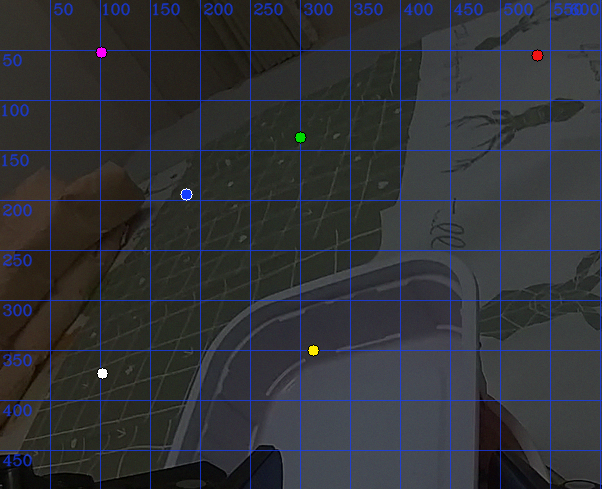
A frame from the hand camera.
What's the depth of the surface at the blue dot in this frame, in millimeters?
1017mm
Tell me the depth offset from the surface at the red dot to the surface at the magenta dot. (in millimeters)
1159mm
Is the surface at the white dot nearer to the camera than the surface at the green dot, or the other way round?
the surface at the white dot
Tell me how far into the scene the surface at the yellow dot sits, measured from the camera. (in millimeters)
206mm
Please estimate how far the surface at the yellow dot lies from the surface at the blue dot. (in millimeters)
850mm
